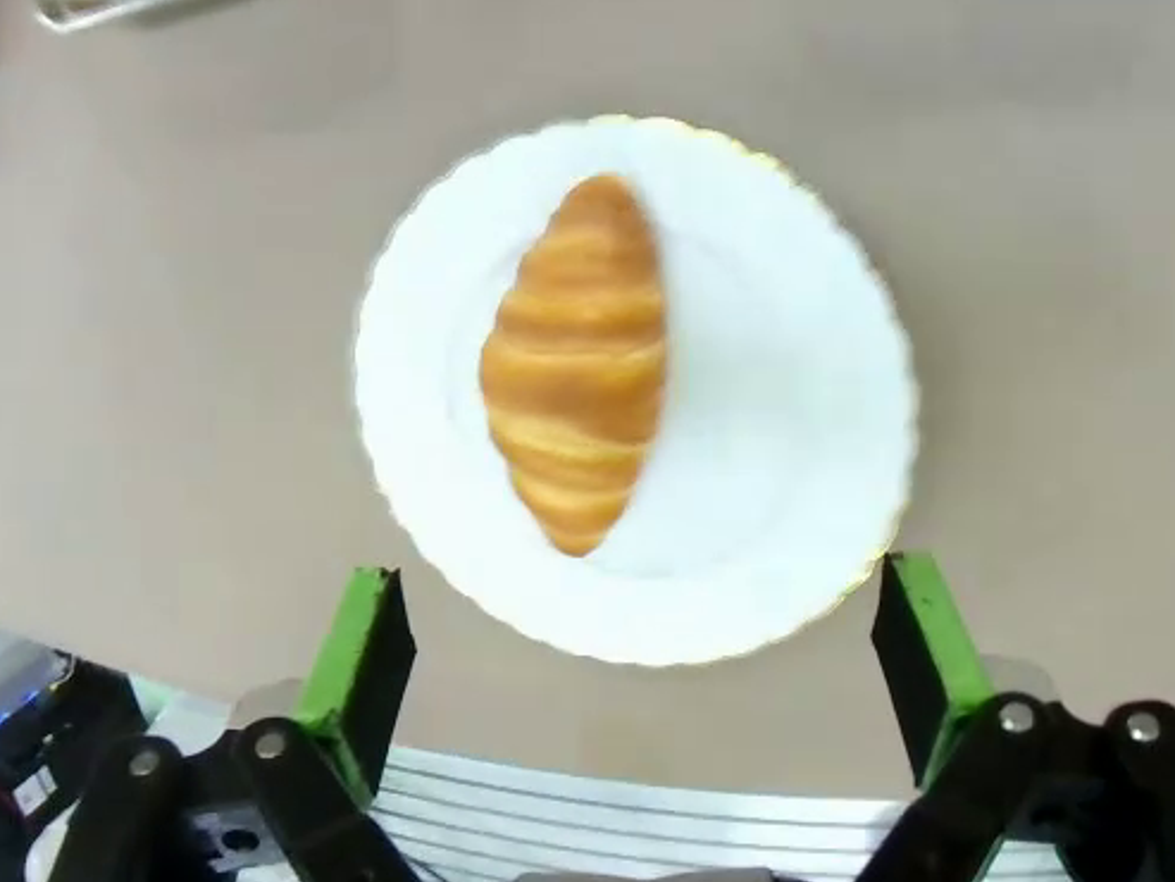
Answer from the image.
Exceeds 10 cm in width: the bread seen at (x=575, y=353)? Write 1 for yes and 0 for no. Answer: 0
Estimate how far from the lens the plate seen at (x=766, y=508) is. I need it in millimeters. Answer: Estimated at 324 mm.
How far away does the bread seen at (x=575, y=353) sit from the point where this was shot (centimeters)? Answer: Its depth is about 29.2 cm.
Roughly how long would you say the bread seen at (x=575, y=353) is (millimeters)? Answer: About 136 mm, I think.
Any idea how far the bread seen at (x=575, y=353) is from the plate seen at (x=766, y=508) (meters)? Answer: Straight line: 0.099 m.
